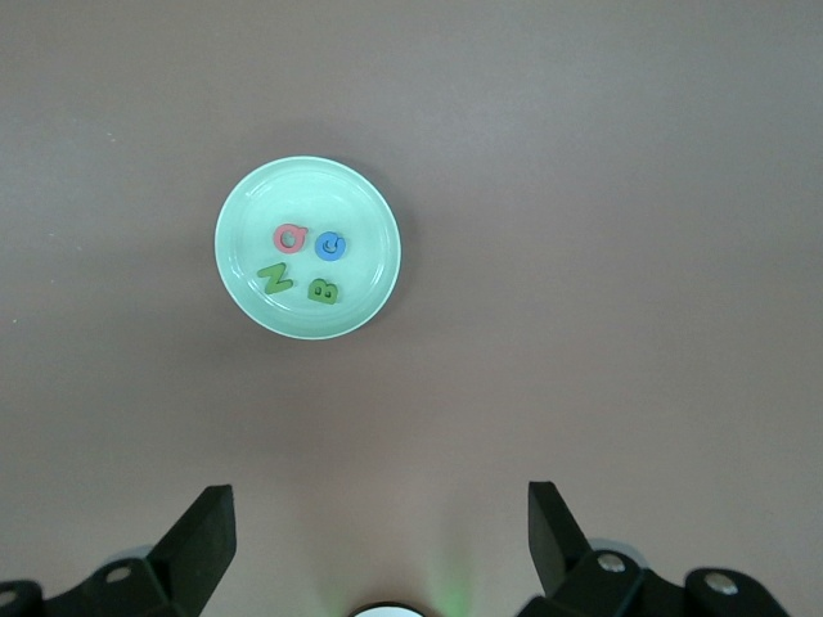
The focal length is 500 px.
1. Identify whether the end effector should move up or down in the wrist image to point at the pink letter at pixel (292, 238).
Up
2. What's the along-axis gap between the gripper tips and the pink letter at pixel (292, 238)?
Approx. 40.1 cm
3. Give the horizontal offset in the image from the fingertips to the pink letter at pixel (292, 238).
Left 12.0 cm
